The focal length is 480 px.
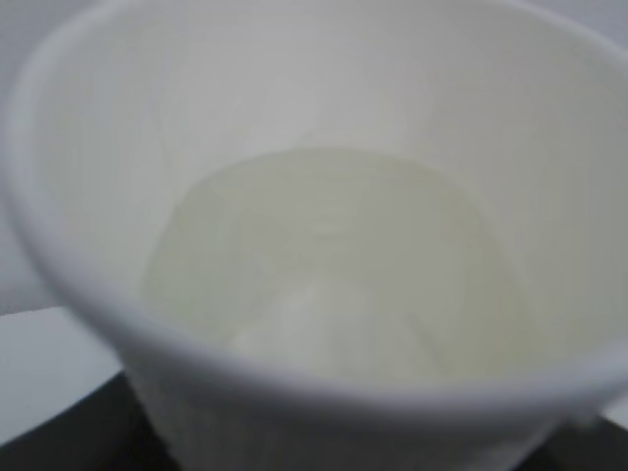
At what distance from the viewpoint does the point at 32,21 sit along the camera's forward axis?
0.807 ft

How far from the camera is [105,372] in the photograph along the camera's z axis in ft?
0.945

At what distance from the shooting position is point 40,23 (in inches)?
9.74

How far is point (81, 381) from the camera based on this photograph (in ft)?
0.921

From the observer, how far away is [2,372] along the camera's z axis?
280 mm

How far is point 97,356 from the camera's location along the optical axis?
11.67 inches

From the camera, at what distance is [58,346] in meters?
0.299

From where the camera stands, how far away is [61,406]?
0.266 metres

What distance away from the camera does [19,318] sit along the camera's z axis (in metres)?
0.315
